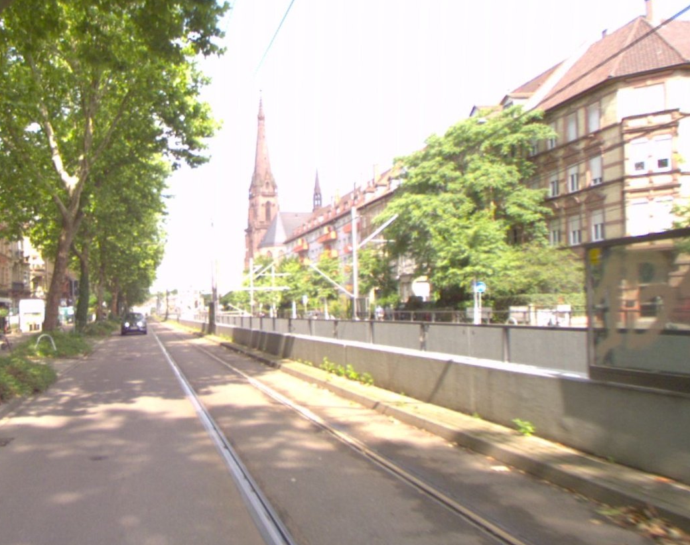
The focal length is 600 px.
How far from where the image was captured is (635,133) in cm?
4481

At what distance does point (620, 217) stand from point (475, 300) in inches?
415

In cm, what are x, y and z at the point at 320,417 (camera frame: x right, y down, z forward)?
(-44, 216, 917)

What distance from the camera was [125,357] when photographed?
20.7 meters

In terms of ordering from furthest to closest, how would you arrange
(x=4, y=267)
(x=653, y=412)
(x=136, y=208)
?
(x=4, y=267) > (x=136, y=208) > (x=653, y=412)

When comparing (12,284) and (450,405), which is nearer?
(450,405)

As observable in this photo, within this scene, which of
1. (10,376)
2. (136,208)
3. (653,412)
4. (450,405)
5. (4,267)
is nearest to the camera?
(653,412)

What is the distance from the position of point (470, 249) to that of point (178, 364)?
90.0ft

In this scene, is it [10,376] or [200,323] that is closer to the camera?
[10,376]

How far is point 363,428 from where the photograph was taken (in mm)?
8394

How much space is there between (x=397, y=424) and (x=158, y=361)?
1106 centimetres

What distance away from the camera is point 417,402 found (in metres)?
9.11

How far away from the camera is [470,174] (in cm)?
5089

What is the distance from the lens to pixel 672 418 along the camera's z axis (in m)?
5.24

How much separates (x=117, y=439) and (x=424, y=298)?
52.0 meters

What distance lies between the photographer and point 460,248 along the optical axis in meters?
42.7

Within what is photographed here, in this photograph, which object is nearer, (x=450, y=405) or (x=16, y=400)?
(x=450, y=405)

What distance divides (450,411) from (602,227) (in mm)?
42500

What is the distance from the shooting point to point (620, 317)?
5.75m

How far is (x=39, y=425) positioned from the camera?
8.23m

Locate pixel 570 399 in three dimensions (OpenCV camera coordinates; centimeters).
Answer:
(189, 117, 626)

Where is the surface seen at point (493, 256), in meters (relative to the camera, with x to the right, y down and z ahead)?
(8.33, -0.87, 41.92)

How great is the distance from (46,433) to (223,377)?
21.8 feet
